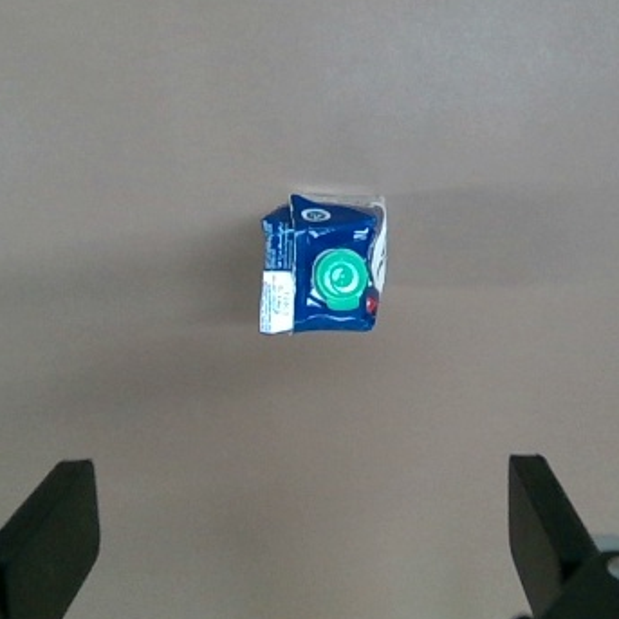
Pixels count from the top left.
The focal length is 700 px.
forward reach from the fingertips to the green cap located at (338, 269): 9.6 inches
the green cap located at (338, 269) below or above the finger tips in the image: above
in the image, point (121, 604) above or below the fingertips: below
